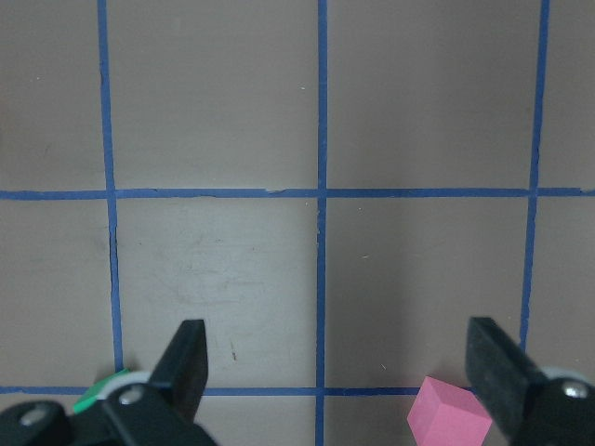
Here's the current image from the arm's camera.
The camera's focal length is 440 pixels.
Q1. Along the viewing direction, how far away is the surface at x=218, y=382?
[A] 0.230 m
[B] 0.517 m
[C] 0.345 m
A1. B

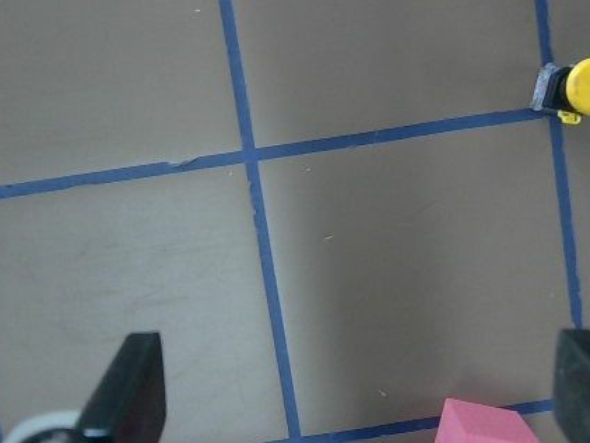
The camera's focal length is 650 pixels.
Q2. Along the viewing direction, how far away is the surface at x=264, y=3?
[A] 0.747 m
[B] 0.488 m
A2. B

